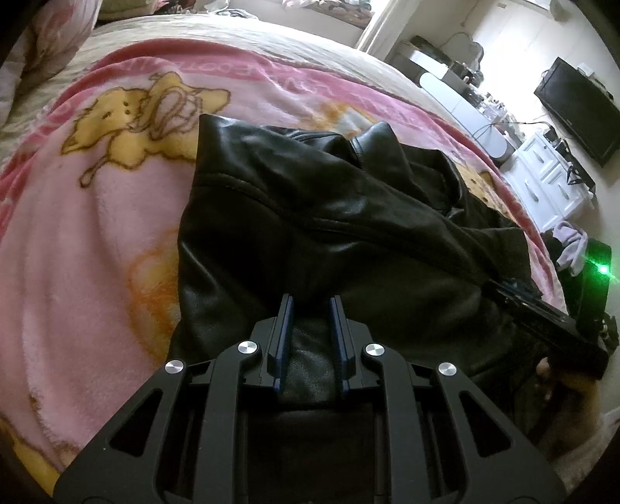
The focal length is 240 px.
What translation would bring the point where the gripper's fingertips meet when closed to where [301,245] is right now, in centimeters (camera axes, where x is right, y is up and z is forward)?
(-0.4, 3.6, 0.0)

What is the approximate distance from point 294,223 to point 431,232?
0.097m

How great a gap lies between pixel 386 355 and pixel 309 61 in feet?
2.187

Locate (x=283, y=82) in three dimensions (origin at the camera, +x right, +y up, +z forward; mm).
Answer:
(-41, 264, 318)

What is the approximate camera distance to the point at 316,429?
0.077 meters

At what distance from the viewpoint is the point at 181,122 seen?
0.178 m

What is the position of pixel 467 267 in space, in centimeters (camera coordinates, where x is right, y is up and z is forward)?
(13.1, -1.7, 16.5)

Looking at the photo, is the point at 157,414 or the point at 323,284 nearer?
the point at 157,414

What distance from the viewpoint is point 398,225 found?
14.5cm

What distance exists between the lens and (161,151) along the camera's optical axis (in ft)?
0.524

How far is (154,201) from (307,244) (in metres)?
0.108

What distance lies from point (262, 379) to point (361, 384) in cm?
3.0

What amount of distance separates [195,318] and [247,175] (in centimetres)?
7.8

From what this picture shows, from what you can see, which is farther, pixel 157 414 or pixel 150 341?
pixel 150 341

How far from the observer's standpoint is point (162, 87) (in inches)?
7.84

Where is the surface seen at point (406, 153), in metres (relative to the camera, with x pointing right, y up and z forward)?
(0.135, 0.128, 0.293)

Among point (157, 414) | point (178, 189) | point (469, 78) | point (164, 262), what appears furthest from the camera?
point (469, 78)

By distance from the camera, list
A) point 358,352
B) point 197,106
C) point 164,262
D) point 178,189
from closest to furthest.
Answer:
point 358,352 < point 164,262 < point 178,189 < point 197,106

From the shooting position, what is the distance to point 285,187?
0.436 feet

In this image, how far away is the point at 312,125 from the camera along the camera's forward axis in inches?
10.26

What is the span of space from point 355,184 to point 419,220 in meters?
0.052

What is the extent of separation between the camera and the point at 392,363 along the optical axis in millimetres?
66

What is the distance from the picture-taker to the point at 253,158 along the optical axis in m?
0.130

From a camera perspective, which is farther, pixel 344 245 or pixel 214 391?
pixel 344 245

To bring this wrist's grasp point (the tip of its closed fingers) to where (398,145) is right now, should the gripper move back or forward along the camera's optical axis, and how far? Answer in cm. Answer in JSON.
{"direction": "forward", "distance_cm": 10.4}

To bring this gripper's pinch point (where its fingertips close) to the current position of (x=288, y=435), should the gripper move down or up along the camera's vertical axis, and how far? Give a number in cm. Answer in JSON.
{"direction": "down", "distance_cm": 4.2}

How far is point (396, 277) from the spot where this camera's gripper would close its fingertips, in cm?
5.8
